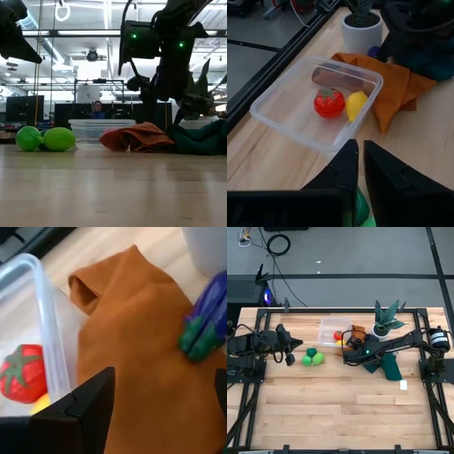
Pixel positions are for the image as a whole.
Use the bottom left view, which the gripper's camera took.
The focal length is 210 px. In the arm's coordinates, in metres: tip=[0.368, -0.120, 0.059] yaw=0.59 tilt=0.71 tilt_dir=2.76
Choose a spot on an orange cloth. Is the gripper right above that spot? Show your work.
Orange cloth: pixel (140, 353)
Where the gripper would land: (177, 378)
Gap right in the image ≈ -0.020 m
Gap up in the image ≈ 0.016 m
Image right, in the arm's axes = (cos(yaw), sin(yaw)) = (cos(0.59), sin(0.59)) = (0.831, 0.556)
Image up, in the arm's axes = (-sin(yaw), cos(yaw)) = (-0.556, 0.831)
Move = gap right * image right + gap up * image up = -0.020 * (0.831, 0.556) + 0.016 * (-0.556, 0.831) = (-0.026, 0.002) m
New position = tip + move = (0.368, -0.120) + (-0.026, 0.002) = (0.342, -0.118) m
Distance to move = sqrt((-0.026)^2 + 0.002^2) = 0.026 m
Lined up (within 0.02 m)? 0.026 >= 0.02, so no
